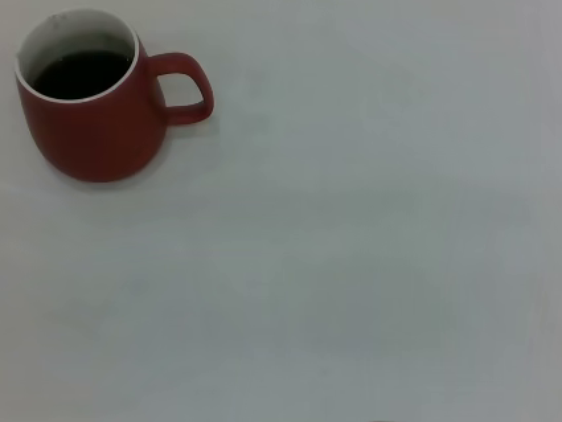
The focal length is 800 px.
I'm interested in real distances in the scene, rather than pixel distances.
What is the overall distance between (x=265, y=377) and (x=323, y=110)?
0.711 ft

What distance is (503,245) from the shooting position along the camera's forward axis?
54.9 cm

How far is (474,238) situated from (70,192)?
0.925 feet

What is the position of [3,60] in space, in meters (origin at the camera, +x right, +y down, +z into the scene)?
(-0.216, -0.117, 0.632)

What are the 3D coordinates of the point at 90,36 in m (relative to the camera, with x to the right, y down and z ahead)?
(-0.134, -0.123, 0.573)

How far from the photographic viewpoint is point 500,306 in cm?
52.4

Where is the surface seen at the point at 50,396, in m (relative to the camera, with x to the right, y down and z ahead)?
(-0.141, 0.114, 0.487)

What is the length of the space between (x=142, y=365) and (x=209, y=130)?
190mm

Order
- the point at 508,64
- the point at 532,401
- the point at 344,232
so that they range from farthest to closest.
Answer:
1. the point at 508,64
2. the point at 344,232
3. the point at 532,401

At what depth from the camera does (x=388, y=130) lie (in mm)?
601

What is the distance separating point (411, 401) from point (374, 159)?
18.3 centimetres

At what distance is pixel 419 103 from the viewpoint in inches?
24.19

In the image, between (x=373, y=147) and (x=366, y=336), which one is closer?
(x=366, y=336)

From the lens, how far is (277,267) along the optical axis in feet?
1.76

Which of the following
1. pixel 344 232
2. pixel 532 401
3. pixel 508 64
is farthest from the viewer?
pixel 508 64

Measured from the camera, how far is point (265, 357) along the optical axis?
19.79 inches

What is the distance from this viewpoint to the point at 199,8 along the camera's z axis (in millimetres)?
665

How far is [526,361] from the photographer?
19.84 inches

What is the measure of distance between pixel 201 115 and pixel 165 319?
0.520 ft

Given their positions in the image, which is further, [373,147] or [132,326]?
[373,147]

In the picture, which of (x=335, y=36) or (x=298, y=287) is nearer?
(x=298, y=287)

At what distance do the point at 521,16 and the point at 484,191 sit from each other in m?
0.17

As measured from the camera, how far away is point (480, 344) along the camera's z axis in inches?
20.06
